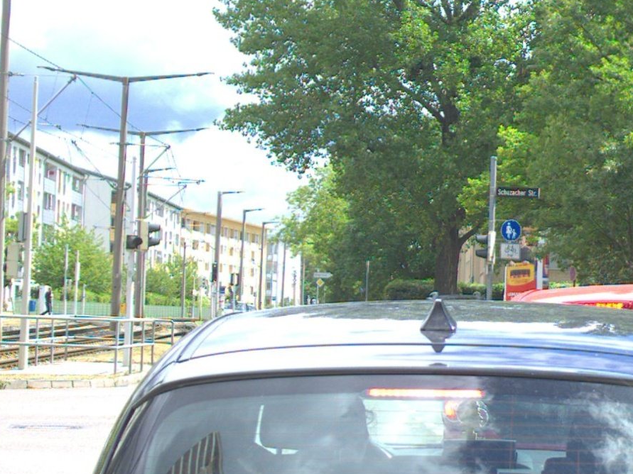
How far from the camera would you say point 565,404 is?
439 cm

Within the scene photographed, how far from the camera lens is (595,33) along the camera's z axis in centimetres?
5313

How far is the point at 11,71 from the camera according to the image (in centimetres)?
6366

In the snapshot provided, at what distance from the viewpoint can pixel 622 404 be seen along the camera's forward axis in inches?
171

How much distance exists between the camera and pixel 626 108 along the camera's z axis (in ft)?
166

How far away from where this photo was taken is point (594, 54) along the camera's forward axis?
55.0 m

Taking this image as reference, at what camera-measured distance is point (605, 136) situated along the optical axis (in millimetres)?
48246

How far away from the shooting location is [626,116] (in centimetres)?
5075

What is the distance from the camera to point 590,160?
170 ft
